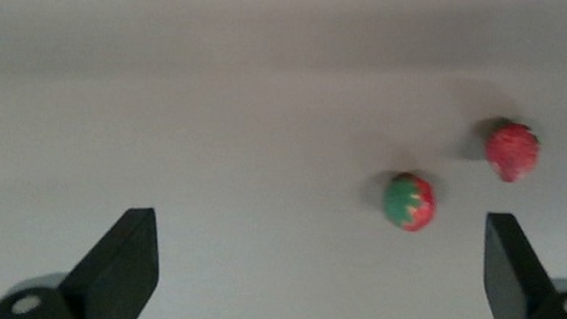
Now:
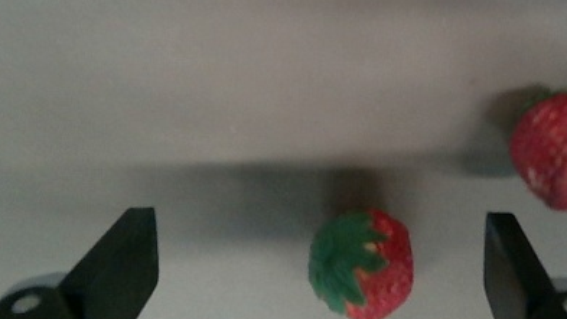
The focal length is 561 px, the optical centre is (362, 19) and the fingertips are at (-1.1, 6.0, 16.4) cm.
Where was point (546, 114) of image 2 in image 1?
[503, 135]
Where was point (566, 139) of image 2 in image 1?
[512, 149]
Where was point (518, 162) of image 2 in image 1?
[488, 157]
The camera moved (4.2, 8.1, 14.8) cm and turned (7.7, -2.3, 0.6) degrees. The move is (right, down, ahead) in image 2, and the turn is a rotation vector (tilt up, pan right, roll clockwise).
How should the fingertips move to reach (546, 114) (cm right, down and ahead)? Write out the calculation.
Match in image 1: (503, 135)
Lens distortion: small
Corrected for the turn = (503, 135) rotated by (-7.7, 2.3, -0.6) degrees = (535, 216)
Shift in y = 216 - 114 = 102 px
Pixels from centre = 216 - 19 = 197 px
Depth = (focal length · move down - pixels from centre · move ahead) / shift = (561 · 8.1 - 197 · 14.8) / 102 = (4544.1 - 2915.6) / 102 = 1628.5 / 102 = 16.0 cm
Right of the camera = (x - centre x) · depth / focal length = (546 - 362) · 16.0 / 561 = 5.2 cm
Down from the camera = (y - centre y) · depth / focal length = (114 - 19) · 16.0 / 561 = 2.7 cm
Offset = (right, down, depth) - fingertips = (5.2, 2.7, 16.0) - (-1.1, 6.0, 16.4) = (6.3, -3.3, -0.4) cm
Would the fingertips close on that exact spot? no
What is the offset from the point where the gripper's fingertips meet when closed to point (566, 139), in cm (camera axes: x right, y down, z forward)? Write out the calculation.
Match in image 1: (512, 149)
Lens distortion: small
Corrected for the turn = (512, 149) rotated by (-7.7, 2.3, -0.6) degrees = (545, 232)
Shift in y = 232 - 139 = 93 px
Pixels from centre = 232 - 19 = 213 px
Depth = (focal length · move down - pixels from centre · move ahead) / shift = (561 · 8.1 - 213 · 14.8) / 93 = (4544.1 - 3152.4) / 93 = 1391.7 / 93 = 15.0 cm
Right of the camera = (x - centre x) · depth / focal length = (566 - 362) · 15.0 / 561 = 5.5 cm
Down from the camera = (y - centre y) · depth / focal length = (139 - 19) · 15.0 / 561 = 3.2 cm
Offset = (right, down, depth) - fingertips = (5.5, 3.2, 15.0) - (-1.1, 6.0, 16.4) = (6.6, -2.8, -1.4) cm
Would the fingertips close on that exact spot? no
